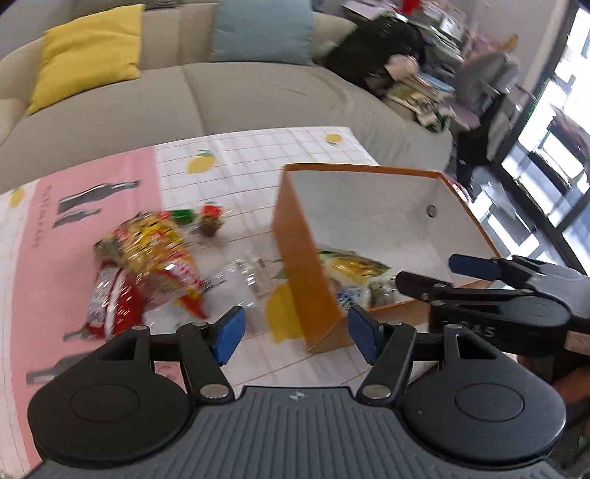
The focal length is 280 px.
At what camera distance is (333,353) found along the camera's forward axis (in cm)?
31.7

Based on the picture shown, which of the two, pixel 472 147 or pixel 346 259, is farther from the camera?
pixel 472 147

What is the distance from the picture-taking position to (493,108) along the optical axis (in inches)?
36.55

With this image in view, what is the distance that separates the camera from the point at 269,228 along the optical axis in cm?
41.9

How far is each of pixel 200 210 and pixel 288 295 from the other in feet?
0.64

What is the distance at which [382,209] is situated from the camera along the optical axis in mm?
464

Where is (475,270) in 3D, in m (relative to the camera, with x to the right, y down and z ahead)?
(0.165, 0.022, 0.215)

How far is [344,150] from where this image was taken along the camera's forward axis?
0.61 m

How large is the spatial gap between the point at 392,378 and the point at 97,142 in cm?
69.4

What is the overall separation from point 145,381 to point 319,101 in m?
0.85

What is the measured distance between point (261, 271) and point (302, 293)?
83 millimetres

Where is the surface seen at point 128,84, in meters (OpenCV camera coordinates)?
(-0.538, -0.517, 0.643)

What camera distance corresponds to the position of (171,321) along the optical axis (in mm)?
285

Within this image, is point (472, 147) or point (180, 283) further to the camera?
point (472, 147)

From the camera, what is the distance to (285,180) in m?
0.33

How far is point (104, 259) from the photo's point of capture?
12.12 inches

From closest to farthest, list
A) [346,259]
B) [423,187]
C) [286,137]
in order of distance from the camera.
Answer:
[346,259]
[423,187]
[286,137]

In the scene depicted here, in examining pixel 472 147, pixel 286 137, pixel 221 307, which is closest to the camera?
pixel 221 307

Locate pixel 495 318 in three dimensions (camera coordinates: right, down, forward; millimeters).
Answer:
(110, 40, 119)

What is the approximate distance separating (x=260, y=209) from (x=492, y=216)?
196.4 cm

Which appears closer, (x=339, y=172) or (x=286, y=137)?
(x=339, y=172)

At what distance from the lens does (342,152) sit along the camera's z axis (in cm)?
60.6

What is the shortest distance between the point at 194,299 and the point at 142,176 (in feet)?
1.01
